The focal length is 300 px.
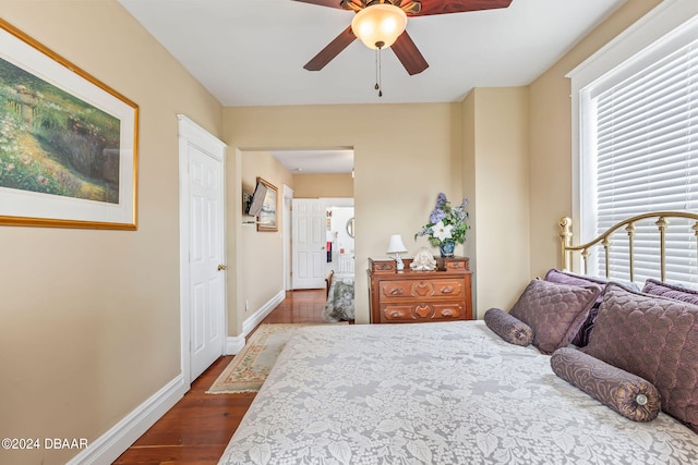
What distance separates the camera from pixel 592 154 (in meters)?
2.08

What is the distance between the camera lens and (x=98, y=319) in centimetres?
163

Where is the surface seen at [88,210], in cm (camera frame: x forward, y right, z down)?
(156, -136, -11)

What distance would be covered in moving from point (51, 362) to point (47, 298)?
0.97 ft

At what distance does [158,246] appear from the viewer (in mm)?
2145

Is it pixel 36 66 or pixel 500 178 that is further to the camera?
pixel 500 178

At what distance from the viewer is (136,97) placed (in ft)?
6.38

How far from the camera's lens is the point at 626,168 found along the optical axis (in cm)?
183

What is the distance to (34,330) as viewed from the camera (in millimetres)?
1302

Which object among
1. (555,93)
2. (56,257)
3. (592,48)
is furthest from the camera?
(555,93)

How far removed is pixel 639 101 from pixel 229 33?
2.60m

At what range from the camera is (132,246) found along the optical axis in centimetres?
189

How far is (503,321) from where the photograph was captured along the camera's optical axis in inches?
67.8

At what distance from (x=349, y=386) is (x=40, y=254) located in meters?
1.48

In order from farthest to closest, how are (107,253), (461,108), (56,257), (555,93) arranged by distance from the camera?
(461,108) → (555,93) → (107,253) → (56,257)

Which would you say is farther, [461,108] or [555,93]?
[461,108]

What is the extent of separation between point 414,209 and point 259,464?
273 centimetres

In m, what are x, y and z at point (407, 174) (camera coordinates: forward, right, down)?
(3.21, 0.63, -0.62)

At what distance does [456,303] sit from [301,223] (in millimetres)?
4286

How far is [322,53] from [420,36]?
2.79 feet

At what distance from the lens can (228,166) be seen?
10.7 ft

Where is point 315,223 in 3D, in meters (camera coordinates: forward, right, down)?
(6.44, -0.72, -0.19)

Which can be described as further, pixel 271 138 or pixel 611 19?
pixel 271 138
